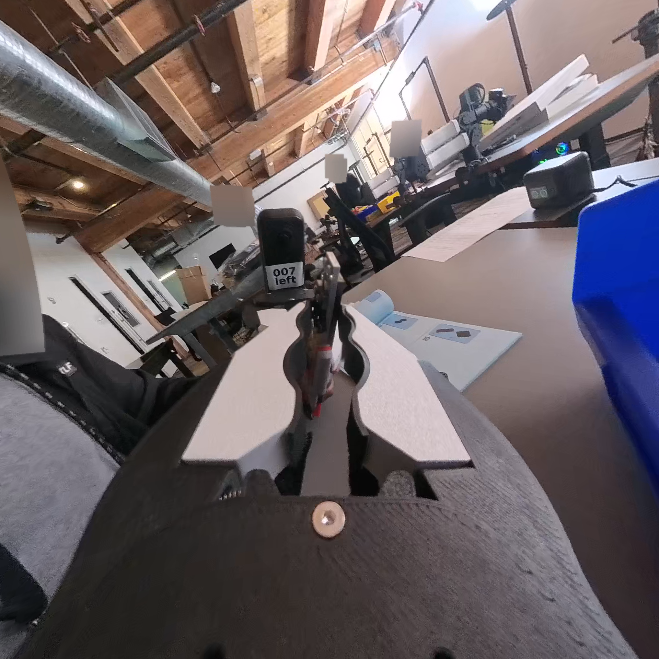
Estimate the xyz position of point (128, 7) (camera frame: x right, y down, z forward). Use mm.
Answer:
(-1526, -2445, 2096)

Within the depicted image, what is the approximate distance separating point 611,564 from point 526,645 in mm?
126

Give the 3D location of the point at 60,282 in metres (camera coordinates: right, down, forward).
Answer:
(-3.920, -0.684, 4.035)

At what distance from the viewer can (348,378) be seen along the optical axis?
33.7cm

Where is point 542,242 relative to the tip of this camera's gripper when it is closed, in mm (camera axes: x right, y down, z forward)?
(278, -98, 207)

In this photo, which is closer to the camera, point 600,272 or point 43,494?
point 600,272

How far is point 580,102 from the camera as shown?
1061 millimetres

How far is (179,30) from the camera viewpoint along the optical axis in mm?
2450

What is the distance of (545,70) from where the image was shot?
10.539ft

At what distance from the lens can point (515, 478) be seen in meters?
0.062

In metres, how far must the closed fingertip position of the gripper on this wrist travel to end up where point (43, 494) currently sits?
0.275

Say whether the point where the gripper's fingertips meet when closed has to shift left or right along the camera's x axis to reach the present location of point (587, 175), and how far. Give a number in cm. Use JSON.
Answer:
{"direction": "right", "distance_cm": 36.2}

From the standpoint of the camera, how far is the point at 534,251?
352 millimetres

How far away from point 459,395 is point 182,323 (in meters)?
2.086

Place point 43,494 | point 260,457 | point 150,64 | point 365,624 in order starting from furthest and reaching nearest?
point 150,64
point 43,494
point 260,457
point 365,624

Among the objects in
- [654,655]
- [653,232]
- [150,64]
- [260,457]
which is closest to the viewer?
[260,457]

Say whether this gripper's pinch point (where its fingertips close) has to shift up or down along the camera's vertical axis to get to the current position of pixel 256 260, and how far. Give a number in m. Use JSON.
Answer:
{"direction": "up", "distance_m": 0.419}

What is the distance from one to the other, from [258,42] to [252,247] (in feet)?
13.083

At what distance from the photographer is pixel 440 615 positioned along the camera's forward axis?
4.0 centimetres

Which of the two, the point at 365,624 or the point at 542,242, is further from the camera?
the point at 542,242

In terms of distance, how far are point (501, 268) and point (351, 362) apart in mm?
347

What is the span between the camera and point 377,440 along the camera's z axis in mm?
69

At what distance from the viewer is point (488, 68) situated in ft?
12.092

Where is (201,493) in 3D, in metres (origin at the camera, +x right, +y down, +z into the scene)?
(-0.027, 0.034, 0.057)

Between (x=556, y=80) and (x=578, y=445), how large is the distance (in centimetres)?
168.0

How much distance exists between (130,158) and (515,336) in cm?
385.2
